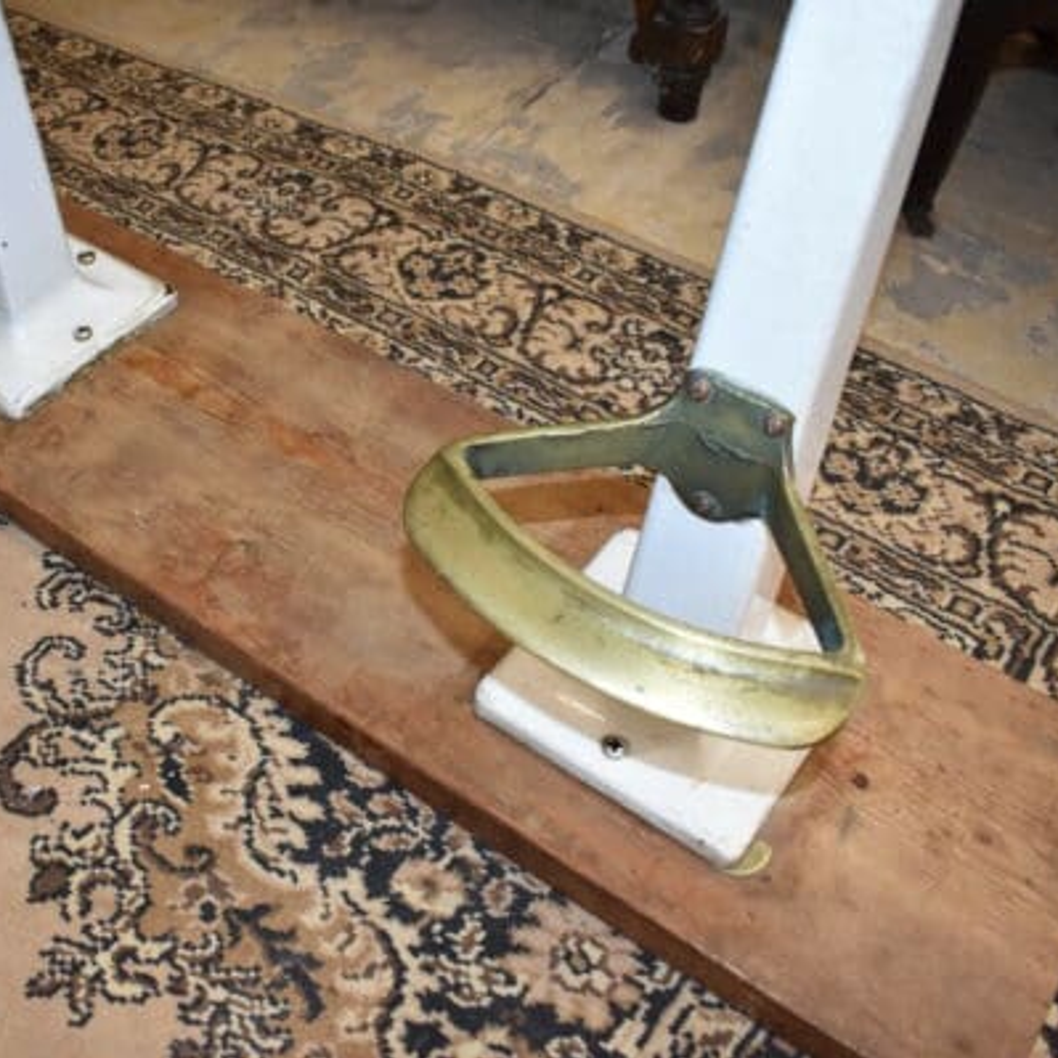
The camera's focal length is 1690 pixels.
Checking: how far is the gold-toned metal ring at (611, 624) from my camera right now? Round it. -> The z-distance from the camera to the gold-toned metal ring at (611, 624) is 70 centimeters.
How far does the gold-toned metal ring at (611, 624) sit from the white painted stool base at (656, 751)? Round it. -> Measured point to point, the white painted stool base at (656, 751) and the gold-toned metal ring at (611, 624) are 22 centimeters apart.
depth of the white painted stool base at (656, 751)
Round it. -> The z-distance from the camera to the white painted stool base at (656, 751) is 89 centimeters.
Need the closer of the spot at (54, 727) and the spot at (263, 258) to the camera. -> Of the spot at (54, 727) and the spot at (263, 258), the camera is closer to the spot at (54, 727).
quick check: the spot at (664, 539) or the spot at (133, 287) closer to cam? -> Between the spot at (133, 287) and the spot at (664, 539), the nearer to the camera turns out to be the spot at (664, 539).
How far do you reckon the spot at (54, 727) is from the spot at (664, 539)? Round it. -> A straight line from the spot at (54, 727) to the spot at (664, 539) would be 39 centimeters long.
how far between the spot at (263, 258) and the spot at (133, 287)
Round it. -> In the real scene, the spot at (263, 258) and the spot at (133, 287) are separated by 19 centimeters, point to point.
